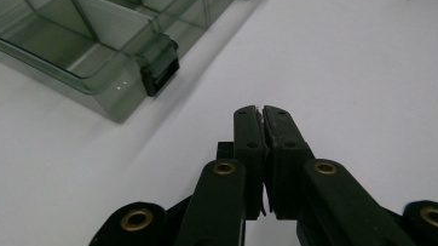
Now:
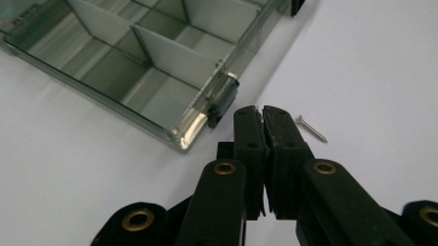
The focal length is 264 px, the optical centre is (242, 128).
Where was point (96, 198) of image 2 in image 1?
[13, 170]
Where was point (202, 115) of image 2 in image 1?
[134, 76]
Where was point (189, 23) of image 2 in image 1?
[141, 4]
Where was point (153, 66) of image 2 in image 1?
[98, 42]
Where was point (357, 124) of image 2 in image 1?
[310, 91]
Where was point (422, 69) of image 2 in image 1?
[378, 41]
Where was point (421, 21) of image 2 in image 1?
[376, 0]
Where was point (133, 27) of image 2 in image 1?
out of view
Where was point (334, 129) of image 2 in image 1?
[285, 96]
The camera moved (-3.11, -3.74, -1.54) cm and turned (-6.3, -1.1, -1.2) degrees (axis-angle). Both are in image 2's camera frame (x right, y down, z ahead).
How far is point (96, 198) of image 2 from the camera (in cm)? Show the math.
Same point in image 1: (13, 170)
Lens distortion: small
Without the rotation = (13, 170) rotated by (6.3, 1.1, 1.2) degrees = (23, 136)
Disparity in x = 23 - 96 = -73 px
Pixels from centre = 23 - 242 = -219 px
Depth = (focal length × move right - pixels from centre × move ahead) / disparity = (264 × (-3.11) - (-219) × (-1.54)) / (-73) = (-821.04 - 337.26) / (-73) = -1158.3 / (-73) = 15.9 cm
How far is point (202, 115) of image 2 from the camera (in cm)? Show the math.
Same point in image 1: (134, 76)
Lens distortion: small
Without the rotation = (134, 76) rotated by (6.3, 1.1, 1.2) degrees = (138, 43)
Disparity in y = 43 - 115 = -72 px
Pixels from centre = 43 - 128 = -85 px
Depth = (focal length × move down - pixels from centre × move ahead) / disparity = (264 × (-3.74) - (-85) × (-1.54)) / (-72) = (-987.36 - 130.9) / (-72) = -1118.26 / (-72) = 15.5 cm
